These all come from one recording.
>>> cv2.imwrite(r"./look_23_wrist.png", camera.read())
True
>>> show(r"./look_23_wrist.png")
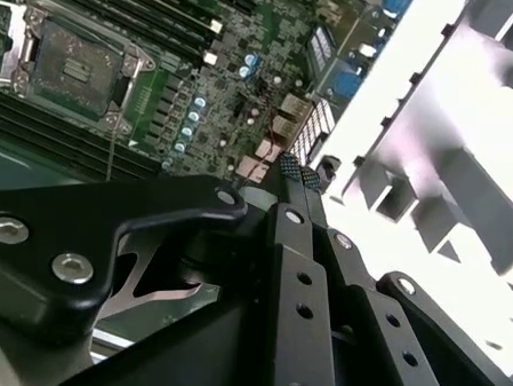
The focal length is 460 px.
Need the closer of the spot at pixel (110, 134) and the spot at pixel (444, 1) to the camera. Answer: The spot at pixel (444, 1)
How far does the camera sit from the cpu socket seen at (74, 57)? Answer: 13.1 inches
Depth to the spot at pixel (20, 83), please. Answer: 13.5 inches
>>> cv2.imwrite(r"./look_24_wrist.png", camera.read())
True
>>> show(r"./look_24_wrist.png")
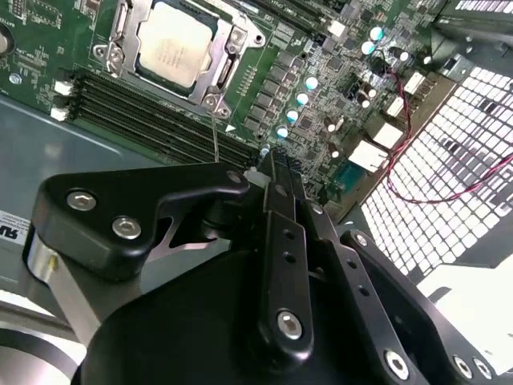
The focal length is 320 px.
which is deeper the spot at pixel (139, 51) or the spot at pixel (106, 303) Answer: The spot at pixel (139, 51)
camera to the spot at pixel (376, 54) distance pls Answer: 8.3 inches
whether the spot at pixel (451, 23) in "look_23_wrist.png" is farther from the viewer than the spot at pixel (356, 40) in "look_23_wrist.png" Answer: Yes
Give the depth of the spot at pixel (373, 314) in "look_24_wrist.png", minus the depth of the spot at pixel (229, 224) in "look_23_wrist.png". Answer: -1.3 inches
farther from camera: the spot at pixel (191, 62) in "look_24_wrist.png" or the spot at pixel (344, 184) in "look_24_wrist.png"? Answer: The spot at pixel (344, 184) in "look_24_wrist.png"
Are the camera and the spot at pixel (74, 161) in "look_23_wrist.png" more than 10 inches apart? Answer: Yes
